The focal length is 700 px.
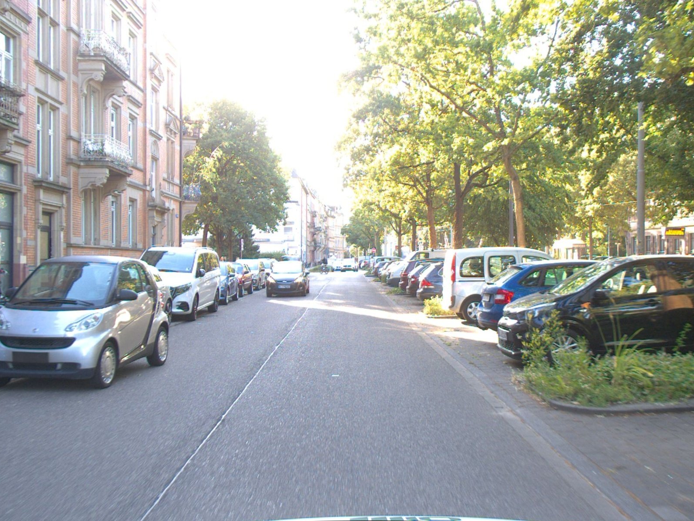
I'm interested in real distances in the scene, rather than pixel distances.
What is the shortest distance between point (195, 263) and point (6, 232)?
638 centimetres

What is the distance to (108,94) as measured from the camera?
28077mm

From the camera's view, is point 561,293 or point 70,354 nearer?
point 70,354

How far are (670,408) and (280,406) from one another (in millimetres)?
3937

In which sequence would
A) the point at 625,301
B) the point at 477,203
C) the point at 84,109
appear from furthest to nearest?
the point at 477,203
the point at 84,109
the point at 625,301

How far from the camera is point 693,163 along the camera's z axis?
26278mm

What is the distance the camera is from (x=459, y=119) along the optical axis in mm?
23986

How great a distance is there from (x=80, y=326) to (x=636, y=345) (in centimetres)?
716

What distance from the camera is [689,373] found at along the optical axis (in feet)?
24.2

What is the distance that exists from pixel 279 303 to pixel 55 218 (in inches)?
318

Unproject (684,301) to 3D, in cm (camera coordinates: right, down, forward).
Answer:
(460, 53, 941)

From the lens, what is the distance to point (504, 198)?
46.2 metres

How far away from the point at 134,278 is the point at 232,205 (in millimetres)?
50030

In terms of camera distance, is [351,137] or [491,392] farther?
[351,137]

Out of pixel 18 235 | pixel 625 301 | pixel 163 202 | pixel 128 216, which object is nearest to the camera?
pixel 625 301

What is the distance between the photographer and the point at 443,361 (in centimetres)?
1066

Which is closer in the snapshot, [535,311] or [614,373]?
[614,373]

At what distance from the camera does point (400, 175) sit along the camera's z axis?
3719 centimetres

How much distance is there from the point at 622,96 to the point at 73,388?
54.2 ft

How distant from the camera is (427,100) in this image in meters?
23.4

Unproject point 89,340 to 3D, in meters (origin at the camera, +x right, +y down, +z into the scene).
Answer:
(-3.05, 0.90, 8.40)

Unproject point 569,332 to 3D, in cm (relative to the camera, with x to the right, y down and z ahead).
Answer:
(300, 93, 938)

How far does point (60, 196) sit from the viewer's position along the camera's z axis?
950 inches
